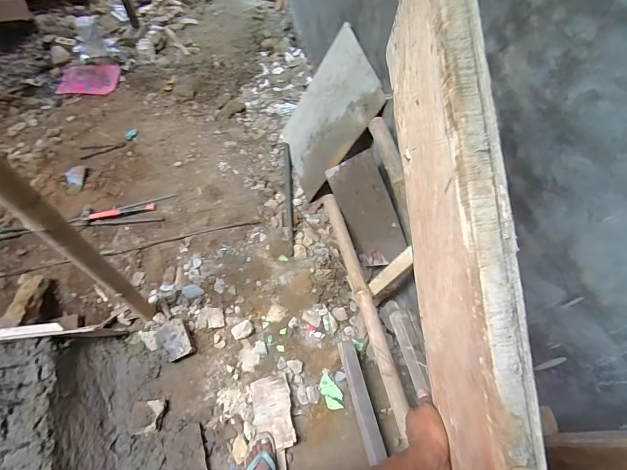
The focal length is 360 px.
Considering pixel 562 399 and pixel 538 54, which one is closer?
pixel 538 54

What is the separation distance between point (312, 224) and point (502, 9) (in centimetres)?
117.3

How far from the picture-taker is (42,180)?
1.744 m

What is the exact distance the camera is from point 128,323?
1528 millimetres

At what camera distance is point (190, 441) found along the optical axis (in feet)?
4.259

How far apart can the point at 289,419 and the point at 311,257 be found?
26.70 inches

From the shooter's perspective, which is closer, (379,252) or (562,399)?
(562,399)

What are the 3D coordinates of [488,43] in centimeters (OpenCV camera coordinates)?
(39.5, -43.1, 81.6)

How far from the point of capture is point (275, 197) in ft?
5.918

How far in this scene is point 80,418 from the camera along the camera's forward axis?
4.145ft

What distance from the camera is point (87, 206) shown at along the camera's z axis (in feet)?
5.516

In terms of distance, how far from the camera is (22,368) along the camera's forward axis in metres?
1.201

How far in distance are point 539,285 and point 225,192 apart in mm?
1407

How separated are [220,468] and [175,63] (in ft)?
7.510

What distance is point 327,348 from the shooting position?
57.85 inches

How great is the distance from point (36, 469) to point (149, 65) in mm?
2176

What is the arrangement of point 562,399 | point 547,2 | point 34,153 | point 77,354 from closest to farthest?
point 547,2 < point 562,399 < point 77,354 < point 34,153

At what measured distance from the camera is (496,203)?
0.898ft

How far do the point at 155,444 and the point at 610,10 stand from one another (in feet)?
5.541

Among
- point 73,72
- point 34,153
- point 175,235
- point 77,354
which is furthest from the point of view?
point 73,72

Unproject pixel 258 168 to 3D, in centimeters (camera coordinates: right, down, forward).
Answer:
(-28.7, -35.1, 190.1)

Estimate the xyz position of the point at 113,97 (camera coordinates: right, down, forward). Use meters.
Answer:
(-1.194, -0.822, 2.164)

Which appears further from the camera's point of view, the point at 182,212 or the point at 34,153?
the point at 34,153
